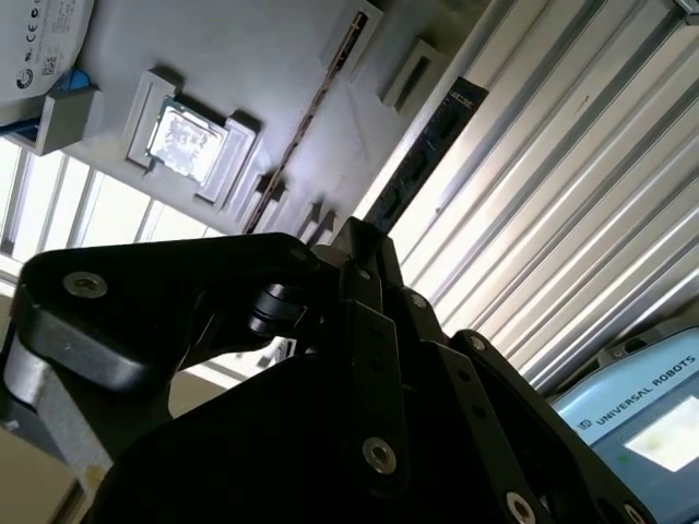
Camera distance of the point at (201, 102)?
240mm, roughly.

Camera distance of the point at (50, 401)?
69mm, roughly.

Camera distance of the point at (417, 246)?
291mm, roughly.

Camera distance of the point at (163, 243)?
90mm, roughly.

